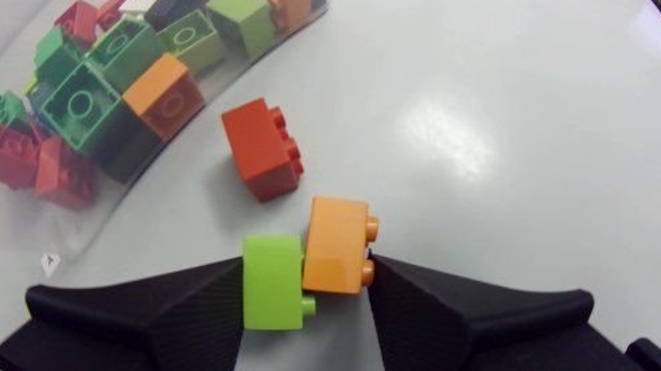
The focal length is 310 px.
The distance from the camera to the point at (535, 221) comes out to 131 mm.
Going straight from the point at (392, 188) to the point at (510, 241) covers 65 mm.
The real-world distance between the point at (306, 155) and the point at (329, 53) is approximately 65 mm.
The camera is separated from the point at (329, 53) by 162 mm.
